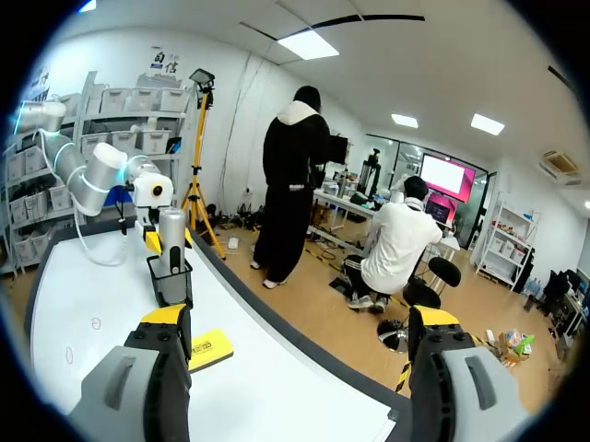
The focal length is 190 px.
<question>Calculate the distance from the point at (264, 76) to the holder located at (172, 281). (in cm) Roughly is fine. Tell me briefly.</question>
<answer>It comes to 333 centimeters.</answer>
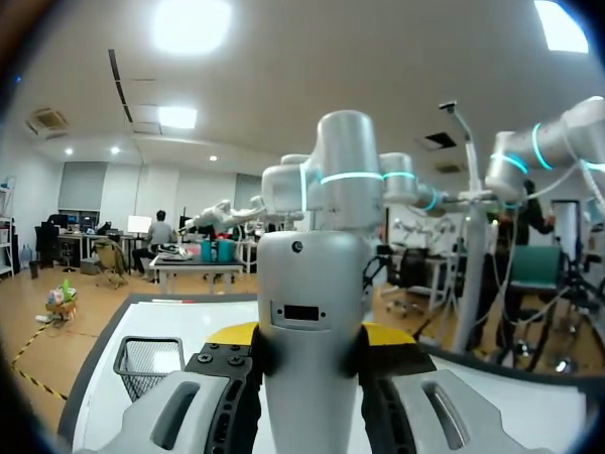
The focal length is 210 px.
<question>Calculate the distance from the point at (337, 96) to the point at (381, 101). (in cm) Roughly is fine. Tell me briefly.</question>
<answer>It comes to 54 centimeters.</answer>
